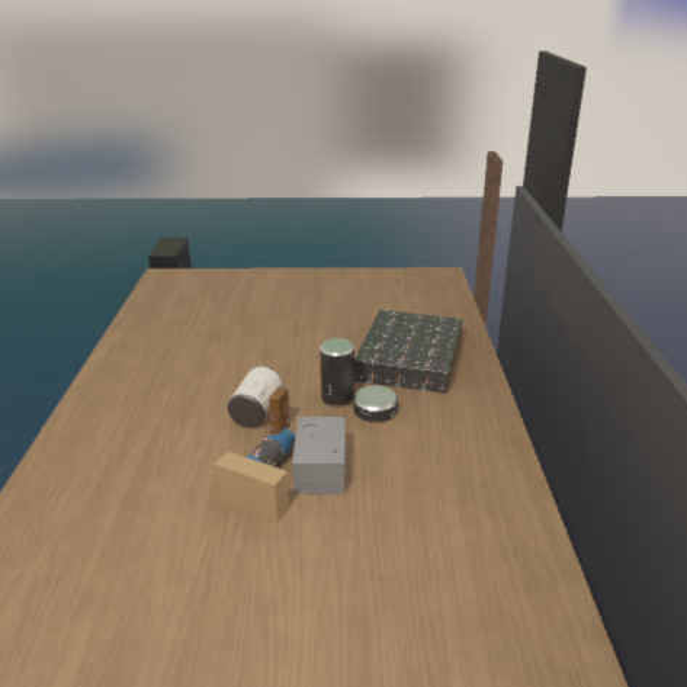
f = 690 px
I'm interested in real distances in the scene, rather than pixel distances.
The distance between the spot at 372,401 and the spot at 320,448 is 0.21 meters.
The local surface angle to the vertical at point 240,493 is 0°.
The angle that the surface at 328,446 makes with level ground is 1°.
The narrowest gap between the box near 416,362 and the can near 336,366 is 0.04 meters.
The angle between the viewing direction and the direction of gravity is 62°.
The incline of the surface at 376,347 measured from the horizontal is 0°.
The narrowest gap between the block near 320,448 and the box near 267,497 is 0.03 meters.
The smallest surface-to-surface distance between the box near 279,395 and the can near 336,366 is 0.09 meters.
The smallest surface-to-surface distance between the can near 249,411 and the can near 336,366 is 0.08 meters.
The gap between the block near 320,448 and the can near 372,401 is 0.08 meters.
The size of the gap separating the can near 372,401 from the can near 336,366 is 0.01 meters.
